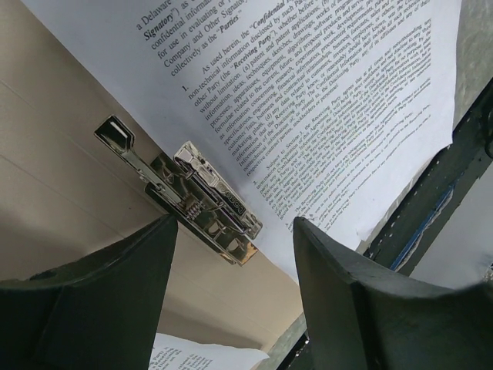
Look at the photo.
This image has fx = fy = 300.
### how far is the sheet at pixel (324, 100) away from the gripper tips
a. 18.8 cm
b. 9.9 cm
b.

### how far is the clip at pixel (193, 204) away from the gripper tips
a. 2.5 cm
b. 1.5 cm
a.

